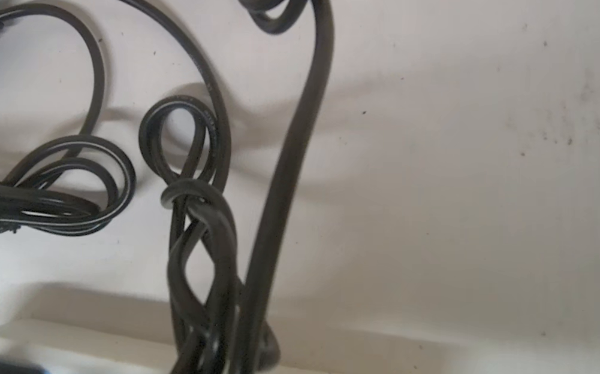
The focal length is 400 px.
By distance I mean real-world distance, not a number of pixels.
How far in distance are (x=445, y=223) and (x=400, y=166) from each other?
26 millimetres

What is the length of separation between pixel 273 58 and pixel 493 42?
3.35 inches

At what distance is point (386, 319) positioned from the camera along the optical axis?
167 mm

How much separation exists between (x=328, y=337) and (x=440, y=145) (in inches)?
3.28

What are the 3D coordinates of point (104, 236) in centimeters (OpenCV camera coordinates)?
(-8.8, 2.1, 16.7)

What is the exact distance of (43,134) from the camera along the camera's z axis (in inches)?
6.74

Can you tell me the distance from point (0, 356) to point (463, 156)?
0.196 meters

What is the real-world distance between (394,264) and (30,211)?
0.500 ft

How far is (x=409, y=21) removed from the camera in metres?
0.178

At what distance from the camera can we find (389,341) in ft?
0.544

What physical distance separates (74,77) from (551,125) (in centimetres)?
19.9

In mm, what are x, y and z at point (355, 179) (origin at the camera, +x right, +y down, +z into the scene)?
(21, -3, 171)

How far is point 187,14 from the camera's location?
0.580 ft

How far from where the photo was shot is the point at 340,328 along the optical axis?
0.166 metres

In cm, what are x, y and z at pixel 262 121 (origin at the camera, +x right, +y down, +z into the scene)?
(-1.7, -2.6, 17.2)

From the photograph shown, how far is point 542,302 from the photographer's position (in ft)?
0.550

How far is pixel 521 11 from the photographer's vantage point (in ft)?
0.586

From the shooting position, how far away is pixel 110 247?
166 millimetres
